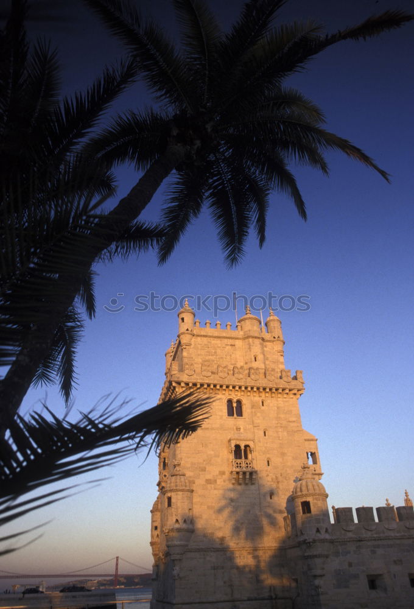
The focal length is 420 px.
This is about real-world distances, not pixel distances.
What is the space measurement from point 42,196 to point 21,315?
162cm

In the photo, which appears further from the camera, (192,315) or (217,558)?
(192,315)

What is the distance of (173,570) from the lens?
22.1 metres

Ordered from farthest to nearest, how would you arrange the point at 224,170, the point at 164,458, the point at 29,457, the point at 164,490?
the point at 164,458, the point at 164,490, the point at 224,170, the point at 29,457

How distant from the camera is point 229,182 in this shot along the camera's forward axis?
12297 mm

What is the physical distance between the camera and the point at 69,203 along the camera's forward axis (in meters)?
4.11

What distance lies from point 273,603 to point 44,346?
2389cm

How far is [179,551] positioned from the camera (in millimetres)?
22484

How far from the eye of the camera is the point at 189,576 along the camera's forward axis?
72.9 ft

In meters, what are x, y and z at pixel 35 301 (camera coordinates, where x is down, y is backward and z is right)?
(-0.03, -4.31, -1.76)

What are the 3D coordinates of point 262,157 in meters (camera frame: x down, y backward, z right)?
(-4.23, -12.09, 1.58)

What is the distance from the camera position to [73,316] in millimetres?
8211

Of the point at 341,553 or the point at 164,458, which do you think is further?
the point at 164,458

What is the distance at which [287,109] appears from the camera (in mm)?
11039

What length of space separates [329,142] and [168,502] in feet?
69.2

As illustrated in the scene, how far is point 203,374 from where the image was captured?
27922 mm

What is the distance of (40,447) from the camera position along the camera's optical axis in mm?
2820

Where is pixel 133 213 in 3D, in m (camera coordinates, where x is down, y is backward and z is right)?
(-1.63, -7.54, -1.33)

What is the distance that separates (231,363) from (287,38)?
23.1 meters

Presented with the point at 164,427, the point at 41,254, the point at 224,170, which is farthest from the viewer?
the point at 224,170

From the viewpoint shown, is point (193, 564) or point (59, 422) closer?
point (59, 422)

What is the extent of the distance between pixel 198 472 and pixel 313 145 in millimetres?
20016

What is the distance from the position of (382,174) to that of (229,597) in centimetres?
2239
